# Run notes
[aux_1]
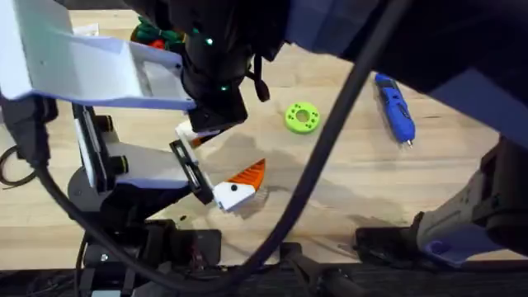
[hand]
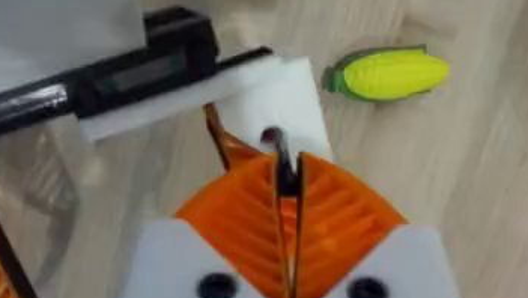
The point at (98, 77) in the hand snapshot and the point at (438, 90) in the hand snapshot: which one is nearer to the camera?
The point at (98, 77) in the hand snapshot
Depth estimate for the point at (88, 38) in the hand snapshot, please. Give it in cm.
About 15.9 cm
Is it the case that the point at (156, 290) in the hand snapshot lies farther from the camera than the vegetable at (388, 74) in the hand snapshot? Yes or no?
No
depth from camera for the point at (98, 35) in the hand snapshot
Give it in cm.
About 16.1 cm
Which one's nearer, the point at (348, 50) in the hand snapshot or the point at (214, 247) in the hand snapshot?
The point at (214, 247) in the hand snapshot
